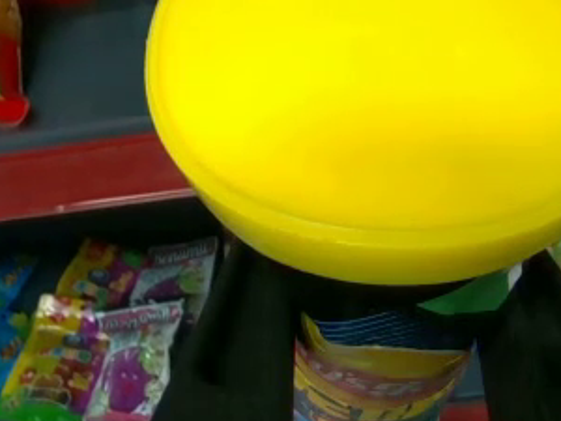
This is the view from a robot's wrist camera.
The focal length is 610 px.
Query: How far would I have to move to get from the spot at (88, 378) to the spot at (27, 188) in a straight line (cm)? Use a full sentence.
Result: The distance of the spot at (88, 378) from the spot at (27, 188) is about 41.8 centimetres.
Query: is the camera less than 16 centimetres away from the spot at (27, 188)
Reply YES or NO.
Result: NO
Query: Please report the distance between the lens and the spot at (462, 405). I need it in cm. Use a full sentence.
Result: From the viewpoint of this photo, the spot at (462, 405) is 60.7 centimetres away.
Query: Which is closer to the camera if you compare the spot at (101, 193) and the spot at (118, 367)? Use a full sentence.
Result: From the camera's viewpoint, the closer of the spot at (101, 193) and the spot at (118, 367) is the spot at (101, 193).
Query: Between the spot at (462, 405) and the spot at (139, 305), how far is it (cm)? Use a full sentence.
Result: The straight-line distance between the spot at (139, 305) and the spot at (462, 405) is 39.9 centimetres.
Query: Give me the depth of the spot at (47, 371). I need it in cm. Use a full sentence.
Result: The z-distance from the camera to the spot at (47, 371) is 73.8 centimetres.
